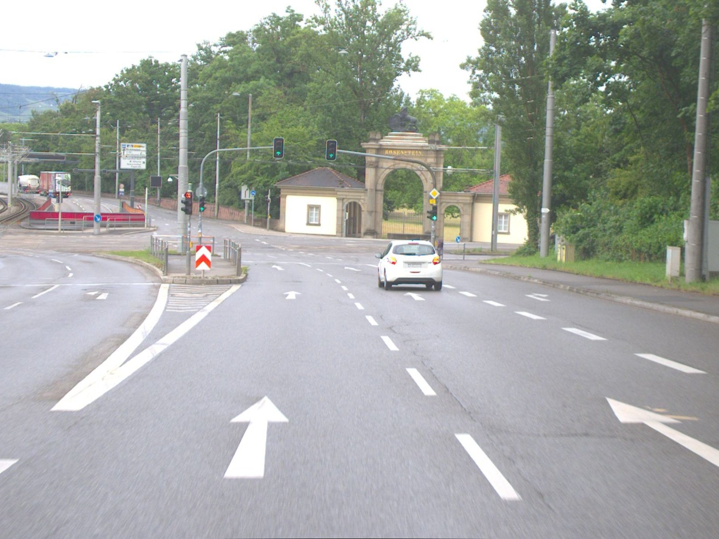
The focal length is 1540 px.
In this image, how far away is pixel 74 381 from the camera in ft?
51.5

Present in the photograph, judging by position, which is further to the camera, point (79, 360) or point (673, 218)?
point (673, 218)

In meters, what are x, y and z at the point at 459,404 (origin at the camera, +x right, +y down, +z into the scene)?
(0.90, 1.20, 13.83)

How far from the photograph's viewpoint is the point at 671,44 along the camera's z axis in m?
60.3

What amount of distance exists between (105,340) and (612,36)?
4053 cm

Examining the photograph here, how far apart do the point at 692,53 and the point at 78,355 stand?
35590 mm

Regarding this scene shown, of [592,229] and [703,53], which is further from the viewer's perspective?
[592,229]

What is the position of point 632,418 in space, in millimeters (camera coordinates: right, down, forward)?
(2253, 1220, 12725)

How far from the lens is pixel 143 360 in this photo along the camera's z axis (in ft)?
58.9

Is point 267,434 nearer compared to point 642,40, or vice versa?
point 267,434

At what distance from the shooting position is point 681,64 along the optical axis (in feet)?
196

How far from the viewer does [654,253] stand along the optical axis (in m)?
52.8

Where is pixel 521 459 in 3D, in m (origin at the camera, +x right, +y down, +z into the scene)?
(1.08, 1.26, 10.29)

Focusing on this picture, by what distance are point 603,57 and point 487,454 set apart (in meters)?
55.9

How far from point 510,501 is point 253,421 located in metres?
3.95

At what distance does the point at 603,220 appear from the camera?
68.2m

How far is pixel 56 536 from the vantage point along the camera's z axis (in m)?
7.68

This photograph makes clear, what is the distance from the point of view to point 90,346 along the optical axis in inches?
797

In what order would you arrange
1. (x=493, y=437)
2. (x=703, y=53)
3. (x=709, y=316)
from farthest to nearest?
(x=703, y=53), (x=709, y=316), (x=493, y=437)

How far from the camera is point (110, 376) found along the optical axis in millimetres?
15965

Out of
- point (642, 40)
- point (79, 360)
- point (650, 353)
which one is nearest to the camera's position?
point (79, 360)

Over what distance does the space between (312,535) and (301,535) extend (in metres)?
0.07

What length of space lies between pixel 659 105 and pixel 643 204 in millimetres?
7940
